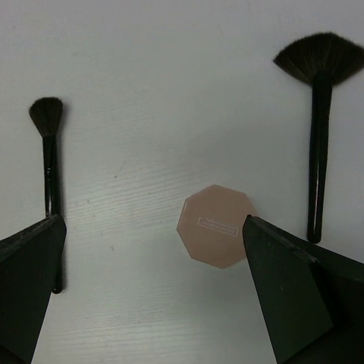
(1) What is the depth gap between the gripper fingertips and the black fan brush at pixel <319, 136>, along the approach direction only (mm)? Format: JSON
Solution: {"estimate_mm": 115}
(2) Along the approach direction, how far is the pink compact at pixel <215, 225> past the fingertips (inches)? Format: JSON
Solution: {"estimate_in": 1.9}
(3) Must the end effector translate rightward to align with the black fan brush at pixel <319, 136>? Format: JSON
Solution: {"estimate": true}
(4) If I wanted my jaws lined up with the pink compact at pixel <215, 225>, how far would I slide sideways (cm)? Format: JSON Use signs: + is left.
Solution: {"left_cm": -5.0}
